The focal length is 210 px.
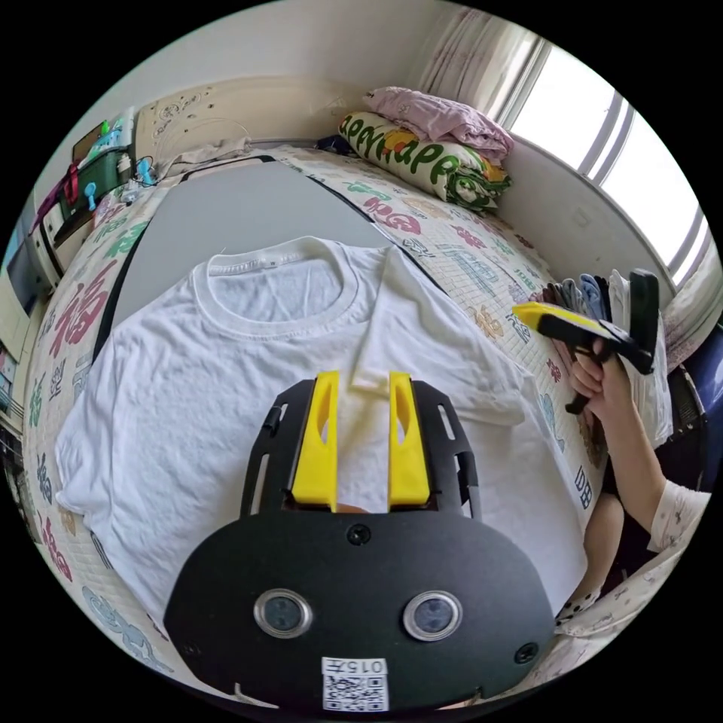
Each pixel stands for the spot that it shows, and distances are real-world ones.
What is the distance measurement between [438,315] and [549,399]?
25.3cm

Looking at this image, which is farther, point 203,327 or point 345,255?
point 345,255

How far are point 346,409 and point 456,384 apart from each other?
122mm

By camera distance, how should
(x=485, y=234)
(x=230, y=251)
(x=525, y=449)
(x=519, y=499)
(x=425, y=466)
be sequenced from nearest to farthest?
(x=425, y=466) → (x=519, y=499) → (x=525, y=449) → (x=230, y=251) → (x=485, y=234)

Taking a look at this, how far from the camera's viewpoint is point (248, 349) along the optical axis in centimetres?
18.2

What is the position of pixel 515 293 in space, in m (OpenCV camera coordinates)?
(0.371, -0.184, 0.416)

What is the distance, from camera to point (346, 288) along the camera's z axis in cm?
24.5

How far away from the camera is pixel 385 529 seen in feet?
0.152

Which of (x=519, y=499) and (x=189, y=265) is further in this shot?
(x=189, y=265)

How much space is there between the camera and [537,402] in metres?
0.237

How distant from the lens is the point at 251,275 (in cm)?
22.5

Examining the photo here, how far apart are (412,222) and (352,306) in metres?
0.381

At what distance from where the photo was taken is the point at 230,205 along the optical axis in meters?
0.315

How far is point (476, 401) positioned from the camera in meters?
0.211

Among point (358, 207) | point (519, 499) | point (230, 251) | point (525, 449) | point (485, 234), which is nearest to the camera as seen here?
point (519, 499)

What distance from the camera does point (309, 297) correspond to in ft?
0.744

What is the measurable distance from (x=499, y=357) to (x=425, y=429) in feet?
0.792

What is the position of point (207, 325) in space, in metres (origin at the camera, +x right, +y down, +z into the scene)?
(-0.162, -0.045, 0.183)

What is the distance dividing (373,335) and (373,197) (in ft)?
1.718

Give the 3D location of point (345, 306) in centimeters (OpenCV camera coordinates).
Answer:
(-2.0, -7.1, 23.2)

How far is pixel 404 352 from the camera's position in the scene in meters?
0.219

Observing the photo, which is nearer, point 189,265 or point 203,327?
point 203,327

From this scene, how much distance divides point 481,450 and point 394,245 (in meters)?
0.318
